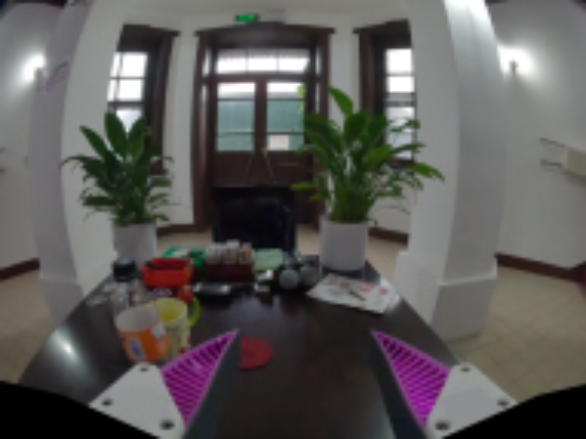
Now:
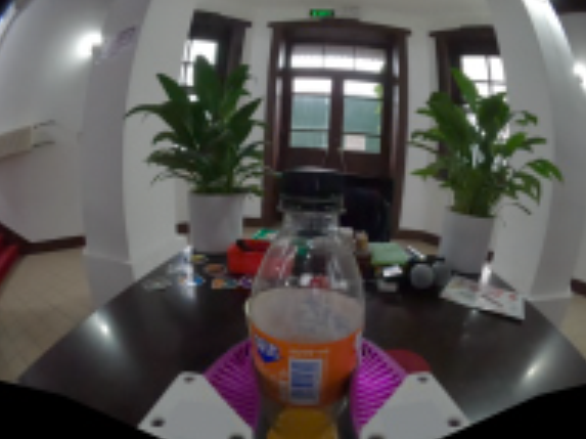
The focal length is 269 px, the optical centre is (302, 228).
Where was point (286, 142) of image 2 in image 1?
[213, 147]
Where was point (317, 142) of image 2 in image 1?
[242, 145]
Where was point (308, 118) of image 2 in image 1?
[233, 121]
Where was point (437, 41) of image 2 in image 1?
[360, 37]
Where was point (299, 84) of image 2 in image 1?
[224, 89]
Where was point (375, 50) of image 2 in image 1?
[299, 50]
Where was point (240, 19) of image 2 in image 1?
[169, 30]
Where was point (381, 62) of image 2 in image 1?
[305, 62]
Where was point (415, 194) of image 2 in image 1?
hidden
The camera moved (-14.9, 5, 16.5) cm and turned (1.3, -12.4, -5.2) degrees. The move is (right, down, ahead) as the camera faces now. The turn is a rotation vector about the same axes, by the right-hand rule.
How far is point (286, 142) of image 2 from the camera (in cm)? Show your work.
In image 1: (213, 147)
Lens distortion: too large to triangulate
Depth ≈ 369.5 cm
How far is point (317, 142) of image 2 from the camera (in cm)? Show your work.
In image 1: (242, 145)
Lens distortion: small
With the camera's turn undone = (242, 145) rotated by (-1.3, 12.4, 5.2) degrees = (309, 151)
Disparity in y = 151 - 142 = 9 px, too small to triangulate
Depth ≈ 365.1 cm
